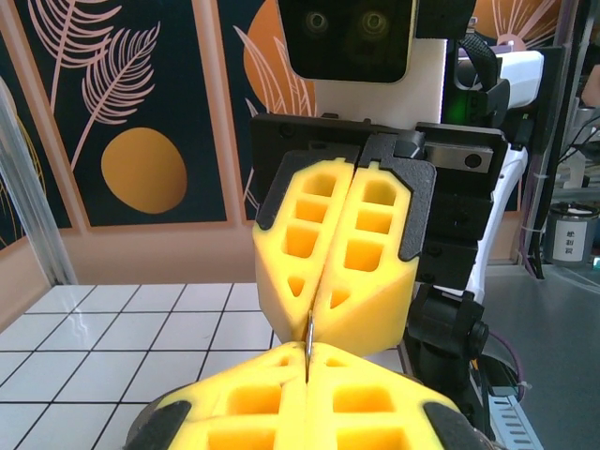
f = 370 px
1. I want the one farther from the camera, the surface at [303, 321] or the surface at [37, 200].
surface at [37, 200]
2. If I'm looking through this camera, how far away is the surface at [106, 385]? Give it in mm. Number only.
539
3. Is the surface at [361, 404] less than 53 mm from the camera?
No
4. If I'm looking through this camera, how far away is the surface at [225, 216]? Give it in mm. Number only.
782
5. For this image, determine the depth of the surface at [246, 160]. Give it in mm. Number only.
732
